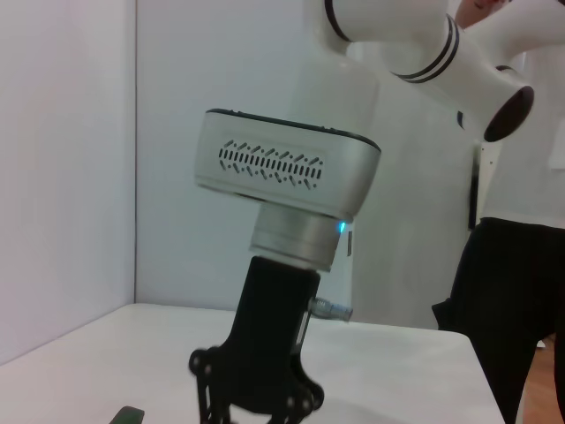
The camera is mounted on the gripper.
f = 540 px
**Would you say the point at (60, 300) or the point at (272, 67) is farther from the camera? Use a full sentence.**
Of the two, the point at (60, 300) and the point at (272, 67), the farther is the point at (272, 67).

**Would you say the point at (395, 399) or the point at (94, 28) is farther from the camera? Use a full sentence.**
Of the two, the point at (395, 399) and the point at (94, 28), the farther is the point at (94, 28).

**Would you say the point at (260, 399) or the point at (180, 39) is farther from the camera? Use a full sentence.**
Of the two, the point at (260, 399) and the point at (180, 39), the farther is the point at (180, 39).

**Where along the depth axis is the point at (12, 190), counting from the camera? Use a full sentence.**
Seen from the camera, the point at (12, 190) lies at a depth of 66 centimetres.

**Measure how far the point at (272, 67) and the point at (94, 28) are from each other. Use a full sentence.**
Measured in 3D, the distance from the point at (272, 67) to the point at (94, 28) is 28 centimetres.

